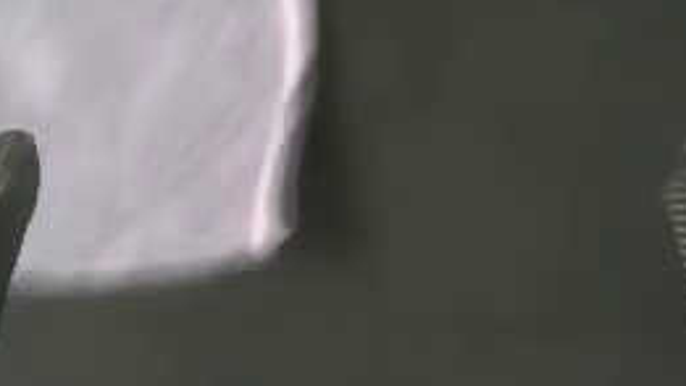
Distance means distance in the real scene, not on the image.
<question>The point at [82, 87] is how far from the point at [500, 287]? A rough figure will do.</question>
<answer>About 183 millimeters.</answer>
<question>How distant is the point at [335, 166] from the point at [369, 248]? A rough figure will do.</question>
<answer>About 35 millimeters.</answer>
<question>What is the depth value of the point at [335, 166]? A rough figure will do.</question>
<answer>About 333 millimeters.</answer>
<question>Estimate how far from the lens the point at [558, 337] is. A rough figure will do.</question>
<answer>About 330 millimeters.</answer>
